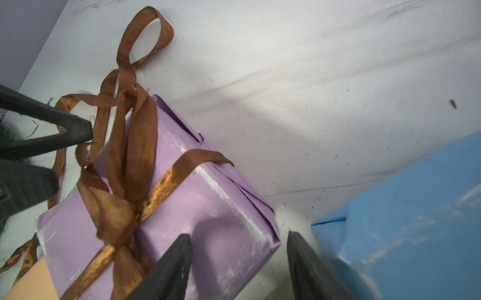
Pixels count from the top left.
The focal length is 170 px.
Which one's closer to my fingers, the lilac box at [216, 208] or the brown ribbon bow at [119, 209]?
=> the lilac box
